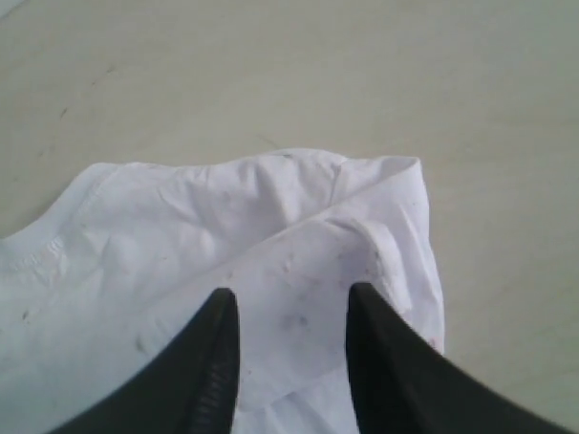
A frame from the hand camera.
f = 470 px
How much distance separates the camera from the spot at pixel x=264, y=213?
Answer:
~9.0 in.
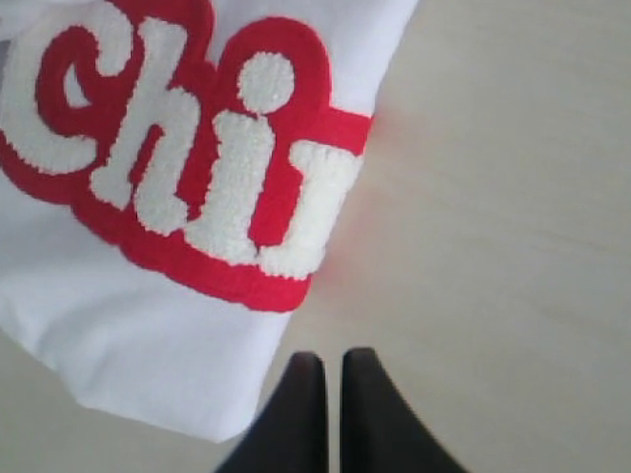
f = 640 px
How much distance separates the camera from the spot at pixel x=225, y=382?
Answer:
~9.4 in.
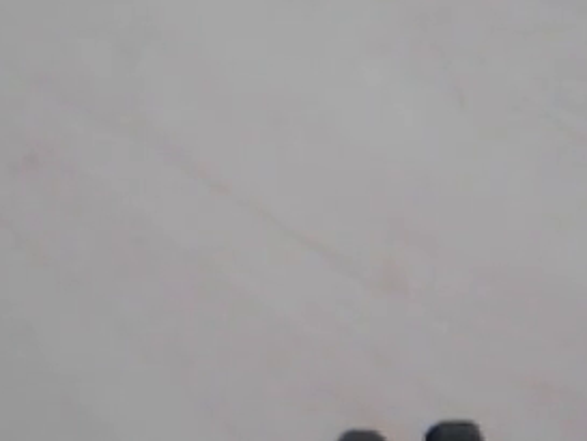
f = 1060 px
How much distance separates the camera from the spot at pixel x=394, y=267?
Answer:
~12.0 in.
